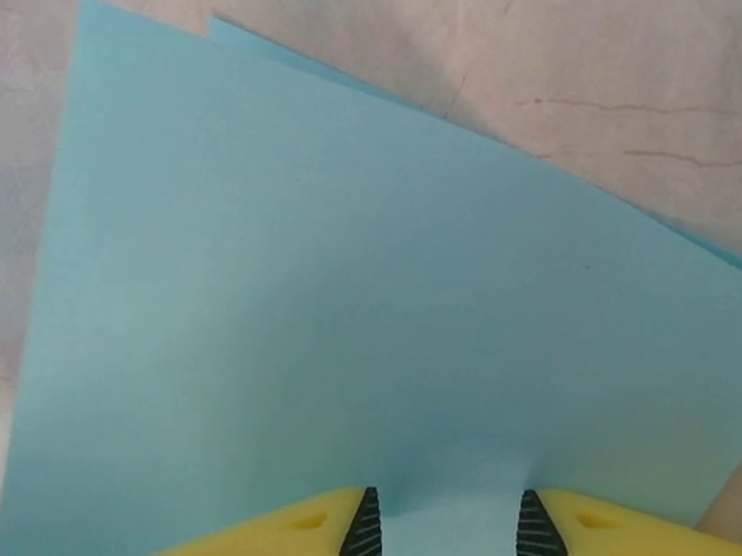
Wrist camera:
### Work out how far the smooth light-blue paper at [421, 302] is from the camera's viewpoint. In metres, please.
About 0.087m.

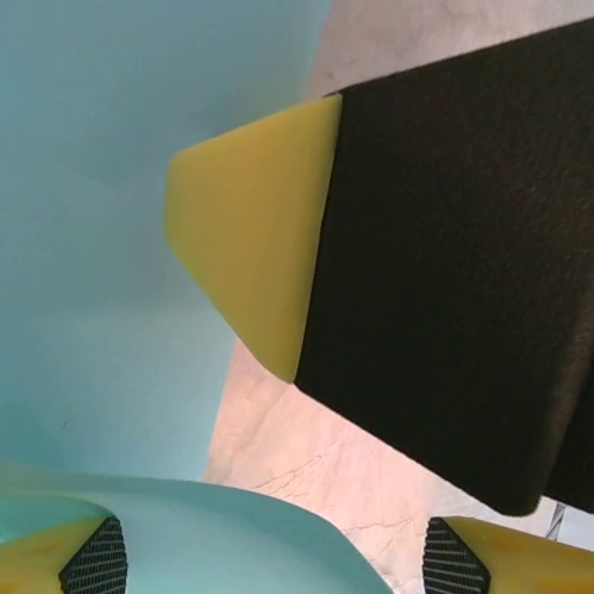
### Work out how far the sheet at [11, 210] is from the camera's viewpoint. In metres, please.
About 0.085m.

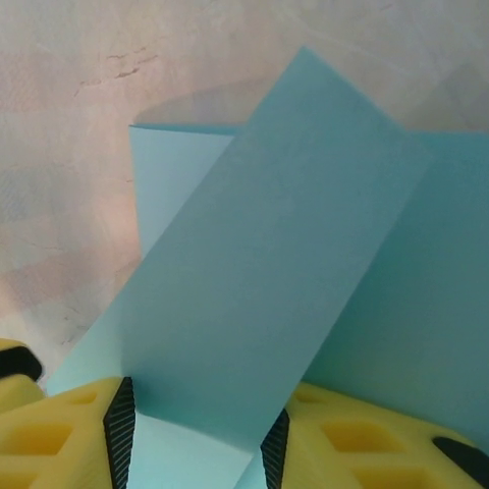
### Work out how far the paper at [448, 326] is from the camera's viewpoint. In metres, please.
About 0.062m.

